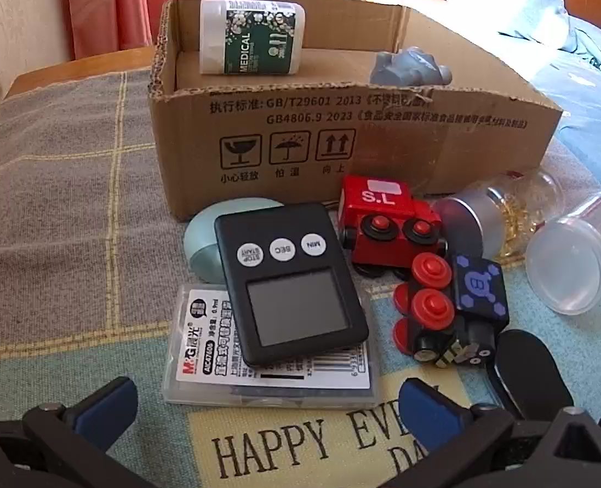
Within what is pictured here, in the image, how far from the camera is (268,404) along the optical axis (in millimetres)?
150

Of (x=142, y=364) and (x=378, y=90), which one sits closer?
(x=142, y=364)

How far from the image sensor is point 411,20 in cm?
38.3

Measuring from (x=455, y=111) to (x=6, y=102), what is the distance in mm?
394

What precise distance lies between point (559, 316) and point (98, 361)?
246mm

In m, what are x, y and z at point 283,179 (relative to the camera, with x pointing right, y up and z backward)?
(-0.009, 0.034, -0.212)

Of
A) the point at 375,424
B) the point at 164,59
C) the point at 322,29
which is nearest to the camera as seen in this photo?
the point at 375,424

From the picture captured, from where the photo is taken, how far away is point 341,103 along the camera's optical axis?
18.6 cm

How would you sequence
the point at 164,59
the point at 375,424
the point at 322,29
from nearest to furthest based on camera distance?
the point at 375,424
the point at 164,59
the point at 322,29

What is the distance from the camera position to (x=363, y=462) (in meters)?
0.141

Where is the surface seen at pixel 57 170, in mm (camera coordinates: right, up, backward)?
(-159, 53, -233)

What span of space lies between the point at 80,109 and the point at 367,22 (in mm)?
300

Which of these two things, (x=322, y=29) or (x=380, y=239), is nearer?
(x=380, y=239)

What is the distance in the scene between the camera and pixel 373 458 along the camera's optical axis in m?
0.143

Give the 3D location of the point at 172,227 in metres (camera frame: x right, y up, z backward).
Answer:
(-0.068, 0.010, -0.210)

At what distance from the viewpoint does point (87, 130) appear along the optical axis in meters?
0.272

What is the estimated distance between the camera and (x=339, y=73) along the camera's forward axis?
1.151ft

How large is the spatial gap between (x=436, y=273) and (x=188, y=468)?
131 mm

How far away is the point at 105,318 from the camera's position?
17.2 cm

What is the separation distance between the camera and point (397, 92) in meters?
0.190

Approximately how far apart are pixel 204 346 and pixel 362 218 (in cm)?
9.7

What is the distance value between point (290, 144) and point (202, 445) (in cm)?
14.2

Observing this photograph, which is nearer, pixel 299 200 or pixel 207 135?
pixel 207 135
